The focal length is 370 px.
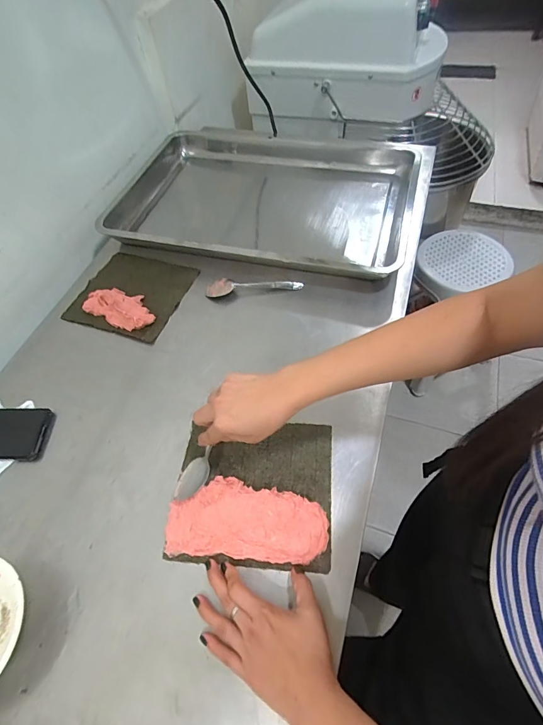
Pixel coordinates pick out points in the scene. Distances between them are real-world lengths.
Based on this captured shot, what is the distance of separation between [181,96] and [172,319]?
79.9 cm

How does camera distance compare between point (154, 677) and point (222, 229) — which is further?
point (222, 229)

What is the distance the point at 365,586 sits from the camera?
104.4 cm

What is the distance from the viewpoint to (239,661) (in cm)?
36.5

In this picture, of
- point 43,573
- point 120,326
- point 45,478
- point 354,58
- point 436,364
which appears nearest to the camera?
point 436,364

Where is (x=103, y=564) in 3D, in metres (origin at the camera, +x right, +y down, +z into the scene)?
(-0.198, 0.238, 0.437)

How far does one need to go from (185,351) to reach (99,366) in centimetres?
14.2

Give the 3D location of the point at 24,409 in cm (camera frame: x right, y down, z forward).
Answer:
(-37.0, 7.0, 55.3)

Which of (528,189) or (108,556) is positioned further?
(528,189)

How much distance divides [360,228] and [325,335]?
47.7 cm

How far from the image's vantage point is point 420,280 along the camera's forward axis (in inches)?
45.16

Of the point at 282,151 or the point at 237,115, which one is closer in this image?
the point at 282,151

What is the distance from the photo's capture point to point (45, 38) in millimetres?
628

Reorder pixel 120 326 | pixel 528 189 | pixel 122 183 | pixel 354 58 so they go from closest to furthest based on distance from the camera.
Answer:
1. pixel 120 326
2. pixel 122 183
3. pixel 354 58
4. pixel 528 189

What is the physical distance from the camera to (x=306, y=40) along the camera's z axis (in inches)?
39.52

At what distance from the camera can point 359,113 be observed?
1.016m

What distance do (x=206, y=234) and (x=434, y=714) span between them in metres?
1.071

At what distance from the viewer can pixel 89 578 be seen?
429mm

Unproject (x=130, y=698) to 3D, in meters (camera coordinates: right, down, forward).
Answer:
(-0.141, 0.334, 0.368)

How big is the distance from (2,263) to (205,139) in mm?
544

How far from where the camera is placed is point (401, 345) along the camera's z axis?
35.8cm

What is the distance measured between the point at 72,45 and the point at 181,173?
0.317m

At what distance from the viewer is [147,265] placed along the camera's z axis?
71.3cm
